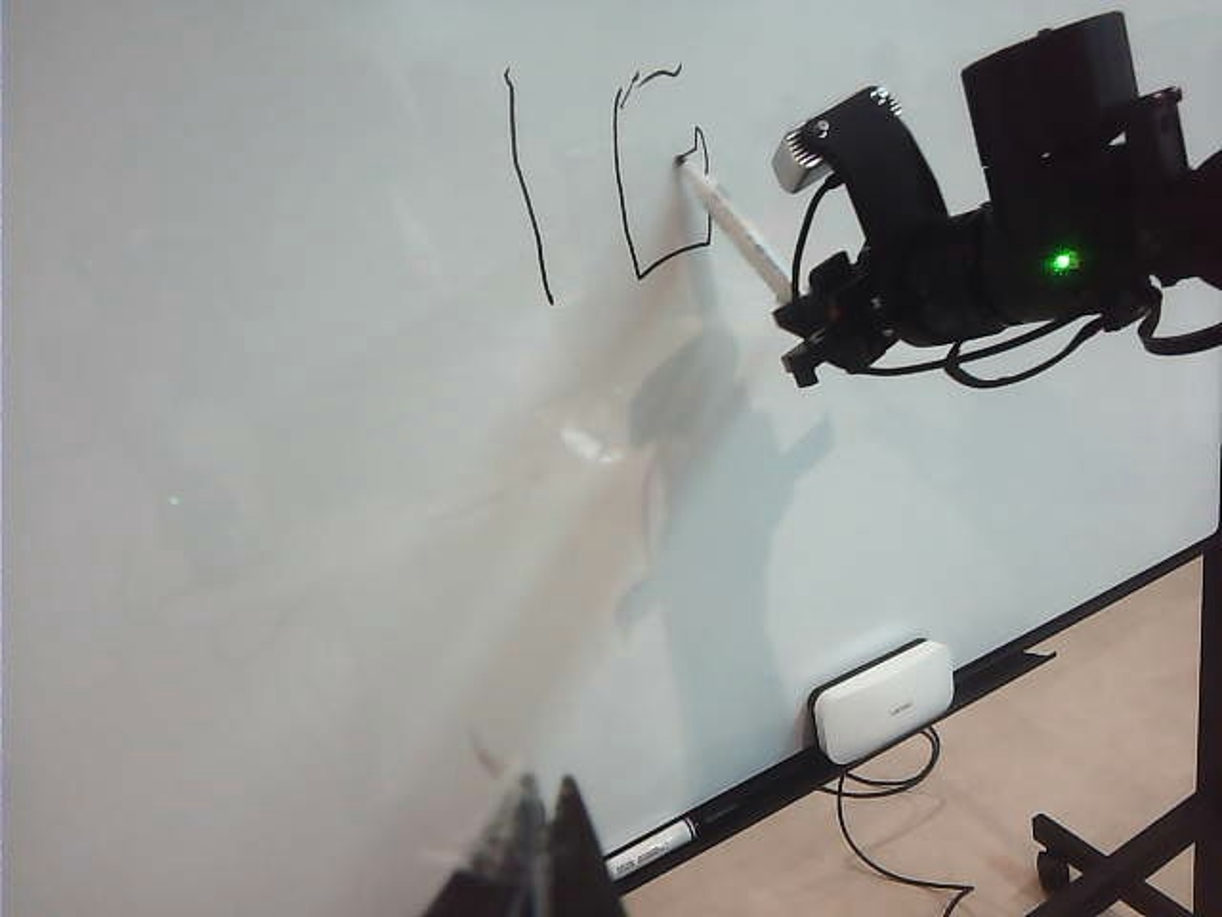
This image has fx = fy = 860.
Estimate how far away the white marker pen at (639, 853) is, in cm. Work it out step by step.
Physical size ≈ 6.9 cm
Edges: (608, 870), (693, 826)
Size in the image = √((693 − 608)² + (870 − 826)²) = 96 px
Distance from the camera = focal length × physical size / size in the image = 860 × 6.9 / 96 = 61.8 cm
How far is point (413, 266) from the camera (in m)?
0.483
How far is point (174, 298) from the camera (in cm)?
43.6
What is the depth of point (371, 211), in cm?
46.7
